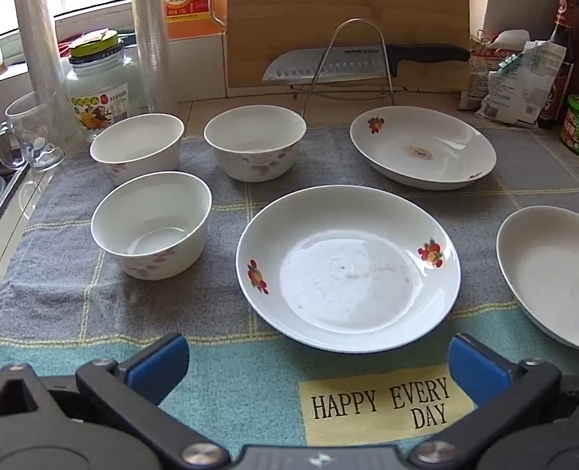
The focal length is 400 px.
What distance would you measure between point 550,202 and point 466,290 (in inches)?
8.26

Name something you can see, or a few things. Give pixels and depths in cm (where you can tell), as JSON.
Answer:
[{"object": "glass mug", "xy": [33, 140]}, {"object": "grey-blue towel", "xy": [217, 379], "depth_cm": 26.8}, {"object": "cutting board", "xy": [349, 0], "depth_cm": 47.5}]

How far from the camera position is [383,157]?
1.518 ft

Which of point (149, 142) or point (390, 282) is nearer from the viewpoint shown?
point (390, 282)

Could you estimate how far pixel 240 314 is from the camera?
1.021 ft

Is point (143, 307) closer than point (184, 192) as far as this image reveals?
Yes

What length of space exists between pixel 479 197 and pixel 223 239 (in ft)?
0.939

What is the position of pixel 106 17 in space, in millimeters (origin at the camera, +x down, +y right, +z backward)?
(-391, -338, -589)

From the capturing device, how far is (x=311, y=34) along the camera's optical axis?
489 mm

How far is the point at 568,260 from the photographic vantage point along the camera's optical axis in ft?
1.102

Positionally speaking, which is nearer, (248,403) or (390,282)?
(248,403)

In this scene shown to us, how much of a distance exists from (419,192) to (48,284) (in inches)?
15.47

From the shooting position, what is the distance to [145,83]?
1.710ft

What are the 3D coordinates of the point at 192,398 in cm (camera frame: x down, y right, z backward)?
(11.3, -6.9, -25.5)

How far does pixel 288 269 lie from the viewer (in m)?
0.337

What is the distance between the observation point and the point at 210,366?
0.276 meters

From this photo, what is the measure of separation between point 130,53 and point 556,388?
597 millimetres

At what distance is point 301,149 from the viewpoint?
19.04 inches
